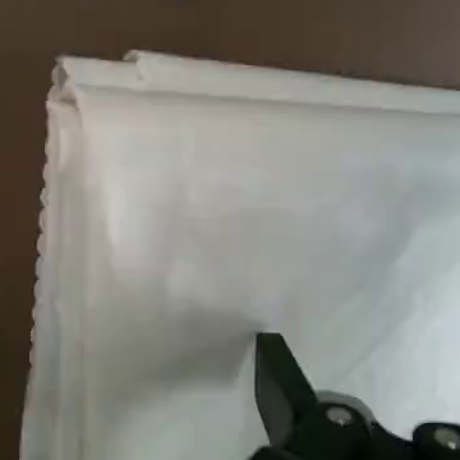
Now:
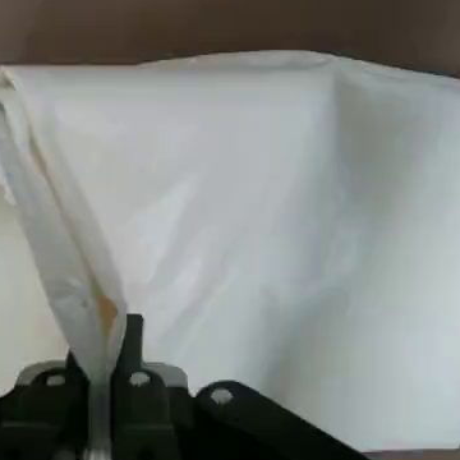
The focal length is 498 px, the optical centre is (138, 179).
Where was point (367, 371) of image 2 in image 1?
out of view
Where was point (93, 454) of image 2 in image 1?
moved
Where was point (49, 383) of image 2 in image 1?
on the gripper
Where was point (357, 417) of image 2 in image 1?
out of view
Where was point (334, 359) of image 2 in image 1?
out of view
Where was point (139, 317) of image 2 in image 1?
on the gripper
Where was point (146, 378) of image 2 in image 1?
on the gripper
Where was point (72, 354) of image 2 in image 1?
on the gripper
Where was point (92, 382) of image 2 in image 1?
on the gripper
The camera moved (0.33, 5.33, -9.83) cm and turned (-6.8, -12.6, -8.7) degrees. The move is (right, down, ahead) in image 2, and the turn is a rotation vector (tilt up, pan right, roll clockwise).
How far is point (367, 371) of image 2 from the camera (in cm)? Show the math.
Match in image 1: out of view, so can't triangulate
Estimated depth ~ 26.0 cm
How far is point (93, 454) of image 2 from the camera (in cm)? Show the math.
Match in image 1: it moved, so can't triangulate
Estimated depth ~ 11.7 cm
